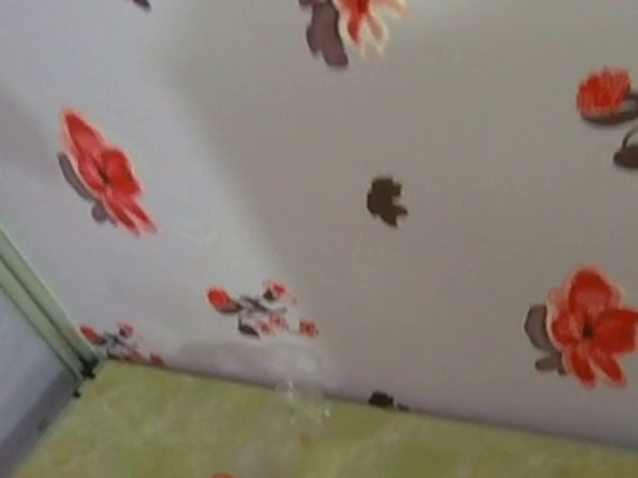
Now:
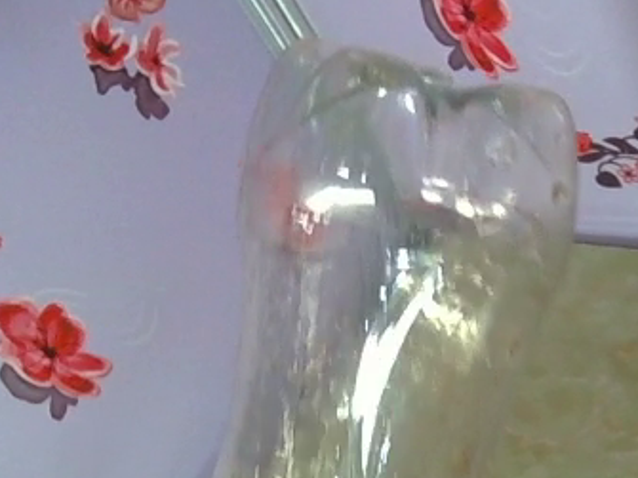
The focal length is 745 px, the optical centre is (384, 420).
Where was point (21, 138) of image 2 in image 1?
out of view
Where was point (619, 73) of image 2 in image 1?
[244, 246]
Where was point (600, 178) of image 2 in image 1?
[241, 328]
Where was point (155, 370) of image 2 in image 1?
out of view
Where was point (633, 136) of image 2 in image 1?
[262, 297]
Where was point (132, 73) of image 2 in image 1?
out of view
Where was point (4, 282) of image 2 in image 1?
out of view
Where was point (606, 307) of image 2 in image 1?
[250, 447]
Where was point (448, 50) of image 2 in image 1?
[90, 204]
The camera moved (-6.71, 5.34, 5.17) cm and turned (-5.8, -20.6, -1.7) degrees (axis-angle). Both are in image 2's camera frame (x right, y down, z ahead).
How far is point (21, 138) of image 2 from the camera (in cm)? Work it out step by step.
In image 1: out of view, so can't triangulate
Depth by eye: about 60.2 cm
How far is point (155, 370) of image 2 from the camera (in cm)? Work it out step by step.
In image 1: out of view, so can't triangulate
Depth by eye: about 73.2 cm
